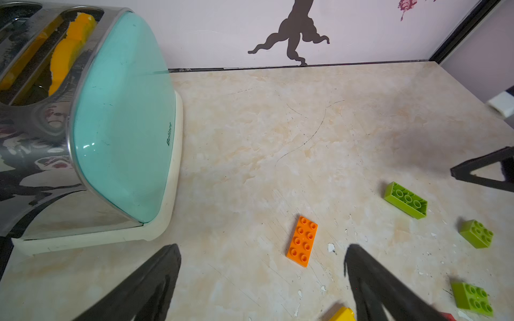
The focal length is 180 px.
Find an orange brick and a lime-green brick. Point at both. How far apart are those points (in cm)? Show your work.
Orange brick: pixel (300, 248), depth ≈ 27.3 cm
Lime-green brick: pixel (399, 195), depth ≈ 32.7 cm
Offset in the image plane ≈ 20.2 cm
Depth offset = 32.7 - 27.3 = 5.4 cm
Straight-line distance = sqrt(offset in the image plane^2 + depth offset^2) = sqrt(20.2^2 + 5.4^2) = 20.9 cm
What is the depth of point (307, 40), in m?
0.526
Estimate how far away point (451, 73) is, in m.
0.666
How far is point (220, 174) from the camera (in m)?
0.330
